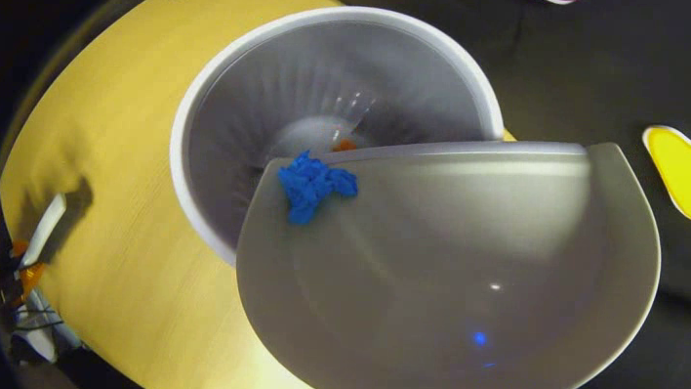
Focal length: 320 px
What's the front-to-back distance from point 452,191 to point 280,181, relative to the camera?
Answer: about 2.8 cm
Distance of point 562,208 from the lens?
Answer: about 13.8 cm
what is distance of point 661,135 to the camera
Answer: about 16.8 cm
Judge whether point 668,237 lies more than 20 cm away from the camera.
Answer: yep
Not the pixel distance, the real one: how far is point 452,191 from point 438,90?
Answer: about 13.7 cm
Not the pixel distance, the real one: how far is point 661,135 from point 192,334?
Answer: about 59.8 cm
